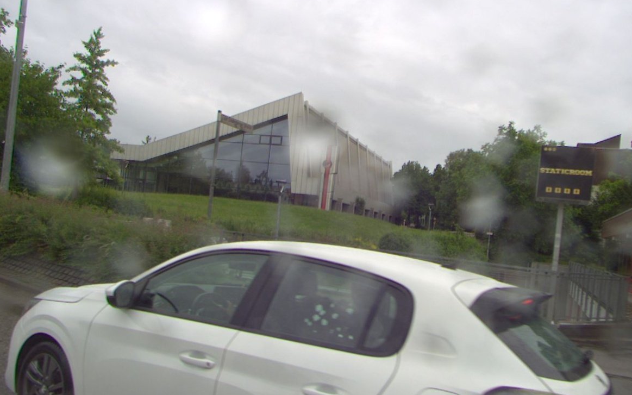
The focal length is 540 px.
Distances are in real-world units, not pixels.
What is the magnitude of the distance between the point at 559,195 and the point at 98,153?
82.2 feet

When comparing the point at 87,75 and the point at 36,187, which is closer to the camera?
the point at 36,187

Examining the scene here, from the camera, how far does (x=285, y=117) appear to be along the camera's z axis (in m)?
66.5

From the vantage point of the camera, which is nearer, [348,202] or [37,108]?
[37,108]

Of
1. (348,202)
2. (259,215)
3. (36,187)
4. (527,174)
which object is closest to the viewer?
(36,187)

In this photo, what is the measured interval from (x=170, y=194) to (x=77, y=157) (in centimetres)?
3136

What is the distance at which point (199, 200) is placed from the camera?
5803cm

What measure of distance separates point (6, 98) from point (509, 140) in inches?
1525

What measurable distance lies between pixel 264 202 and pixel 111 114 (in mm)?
25764

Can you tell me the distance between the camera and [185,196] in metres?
60.2

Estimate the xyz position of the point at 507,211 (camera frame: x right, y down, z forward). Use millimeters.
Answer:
(15765, 1076, 43419)

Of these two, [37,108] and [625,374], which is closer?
[625,374]

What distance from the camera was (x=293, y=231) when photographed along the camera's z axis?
39238 mm

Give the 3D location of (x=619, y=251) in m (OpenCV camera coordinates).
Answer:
(20.72, 3.52, 35.54)

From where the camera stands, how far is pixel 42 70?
1578 centimetres

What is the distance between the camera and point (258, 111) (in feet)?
219

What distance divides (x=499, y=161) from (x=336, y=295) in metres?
42.5

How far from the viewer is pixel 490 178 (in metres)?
42.5

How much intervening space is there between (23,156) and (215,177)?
8785 mm

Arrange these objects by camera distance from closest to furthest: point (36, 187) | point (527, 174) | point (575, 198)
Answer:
point (575, 198), point (36, 187), point (527, 174)

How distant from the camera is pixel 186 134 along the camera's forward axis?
70312 mm

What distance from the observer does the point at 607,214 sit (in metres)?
36.1

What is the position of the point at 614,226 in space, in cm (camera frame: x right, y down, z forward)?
(1721, 163, 3020)
